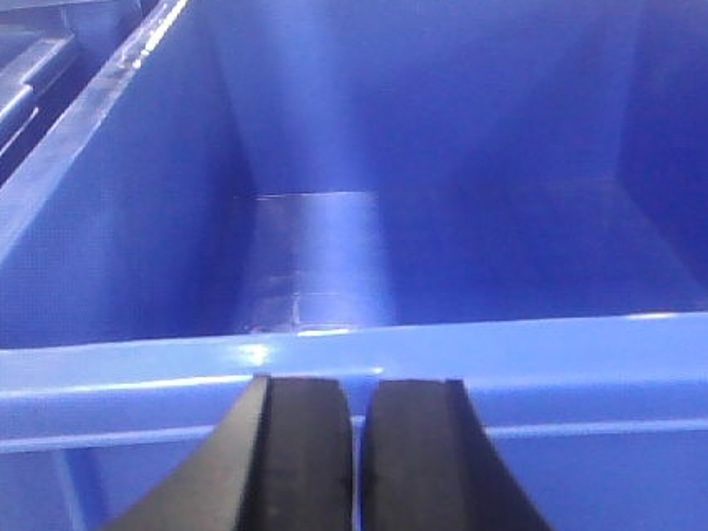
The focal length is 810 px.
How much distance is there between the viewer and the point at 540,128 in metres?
0.625

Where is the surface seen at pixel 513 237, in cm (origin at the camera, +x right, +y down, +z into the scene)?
(11.0, -1.9, 56.9)

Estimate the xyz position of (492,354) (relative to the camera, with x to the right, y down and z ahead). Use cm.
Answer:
(3.0, 2.0, 18.3)

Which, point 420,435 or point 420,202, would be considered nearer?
point 420,435

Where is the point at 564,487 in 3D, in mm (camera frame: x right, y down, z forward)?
(50, 53, 200)

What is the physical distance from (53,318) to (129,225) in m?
0.095

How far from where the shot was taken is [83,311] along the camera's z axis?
29.1 cm

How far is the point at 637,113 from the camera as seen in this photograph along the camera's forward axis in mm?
596

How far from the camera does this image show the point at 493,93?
2.008 ft

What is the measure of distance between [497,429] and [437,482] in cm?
9.7

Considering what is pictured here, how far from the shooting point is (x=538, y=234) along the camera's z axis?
0.572 m

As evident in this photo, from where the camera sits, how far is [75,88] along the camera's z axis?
1.525 ft

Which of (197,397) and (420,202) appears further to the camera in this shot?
(420,202)

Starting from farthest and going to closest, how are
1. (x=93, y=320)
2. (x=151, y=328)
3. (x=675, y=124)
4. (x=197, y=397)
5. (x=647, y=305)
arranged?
(x=675, y=124) > (x=647, y=305) > (x=151, y=328) > (x=93, y=320) > (x=197, y=397)

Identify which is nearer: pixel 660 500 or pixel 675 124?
pixel 660 500

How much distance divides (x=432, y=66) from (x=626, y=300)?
224mm

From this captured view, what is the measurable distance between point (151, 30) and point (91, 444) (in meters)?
0.320

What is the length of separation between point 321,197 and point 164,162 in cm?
22.8

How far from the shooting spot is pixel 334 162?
0.632 metres

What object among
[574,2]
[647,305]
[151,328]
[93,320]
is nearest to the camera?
[93,320]

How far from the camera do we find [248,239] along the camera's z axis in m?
0.579

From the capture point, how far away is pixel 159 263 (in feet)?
1.306

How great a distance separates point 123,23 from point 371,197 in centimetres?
22.8
